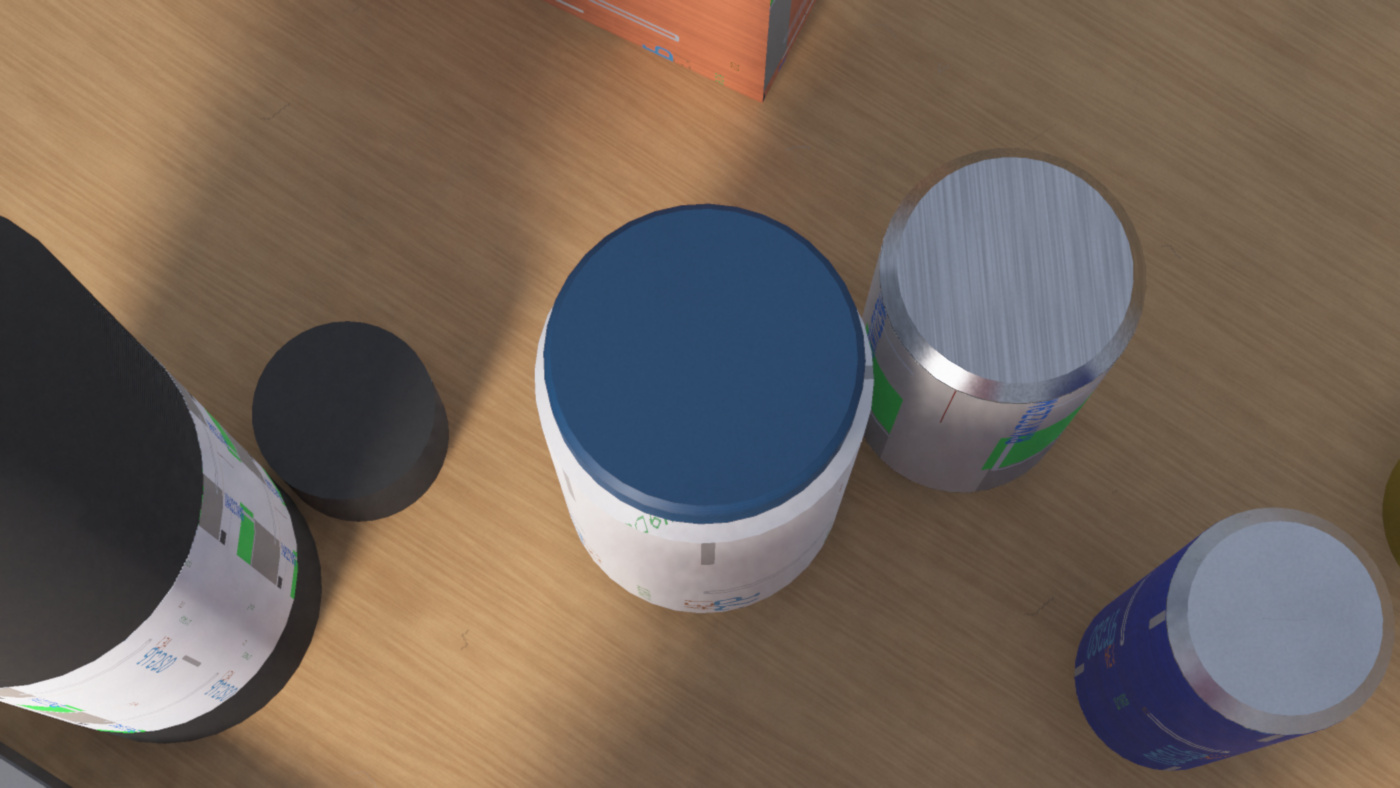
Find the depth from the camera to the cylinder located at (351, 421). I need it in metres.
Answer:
0.605
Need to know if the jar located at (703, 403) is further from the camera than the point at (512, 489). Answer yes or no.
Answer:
no
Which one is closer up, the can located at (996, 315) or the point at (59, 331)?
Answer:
point at (59, 331)
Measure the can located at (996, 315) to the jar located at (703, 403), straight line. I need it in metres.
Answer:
0.081
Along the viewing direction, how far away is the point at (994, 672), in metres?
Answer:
0.624
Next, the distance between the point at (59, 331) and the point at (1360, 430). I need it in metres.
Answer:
0.400
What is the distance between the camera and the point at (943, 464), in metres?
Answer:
0.598
